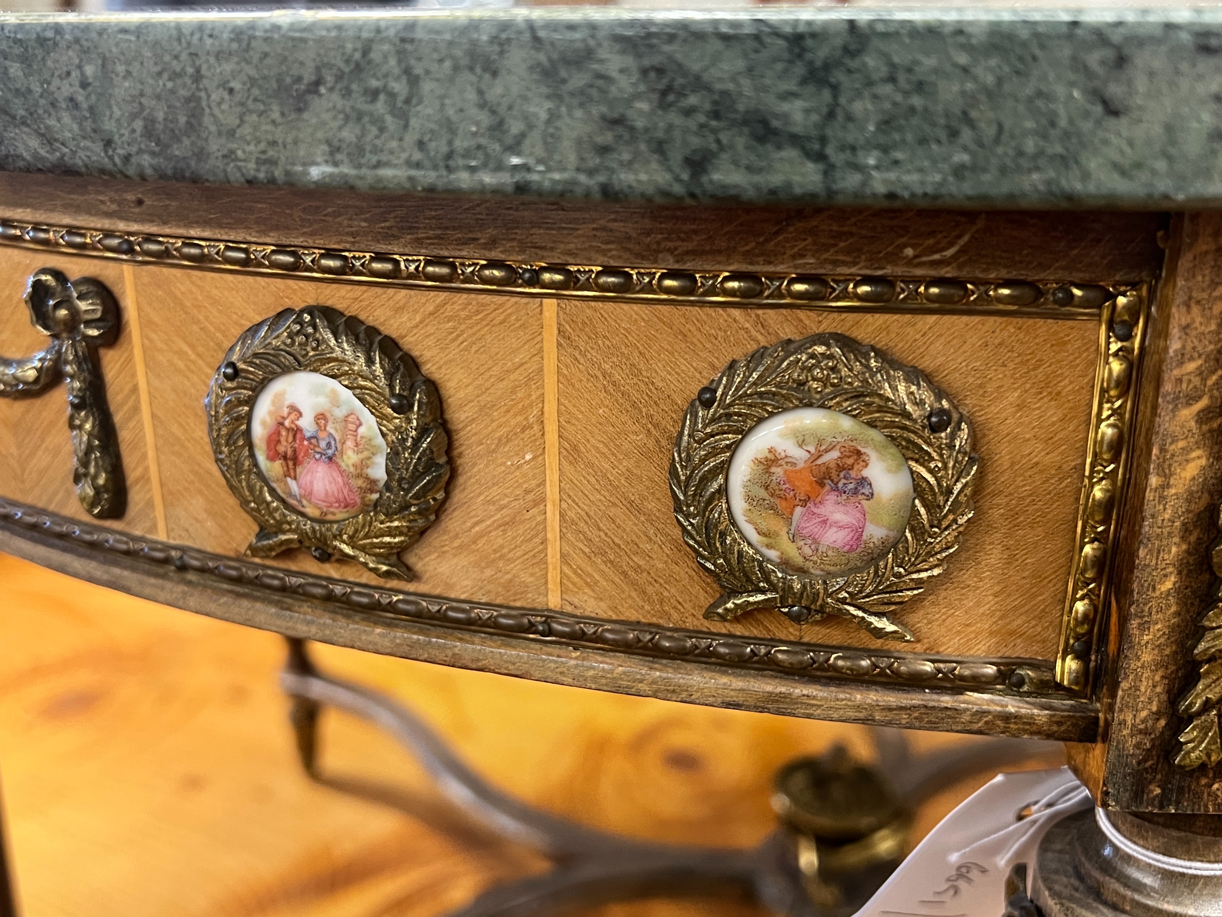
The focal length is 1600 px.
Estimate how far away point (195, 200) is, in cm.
32.1
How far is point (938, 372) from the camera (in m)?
0.293
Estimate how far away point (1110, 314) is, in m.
0.284
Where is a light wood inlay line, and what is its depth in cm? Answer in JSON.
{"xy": [550, 447], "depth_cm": 31.4}
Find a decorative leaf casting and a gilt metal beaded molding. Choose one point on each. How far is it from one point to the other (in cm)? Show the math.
Decorative leaf casting: at (853, 398), depth ≈ 29.4 cm
Gilt metal beaded molding: at (1101, 487), depth ≈ 29.4 cm
Difference across the image ≈ 4.9 cm
Depth difference = 29.4 − 29.4 = 0.0 cm
Straight-line distance = √(difference across the image² + depth difference²) = √(4.9² + 0.0²) = 4.9 cm
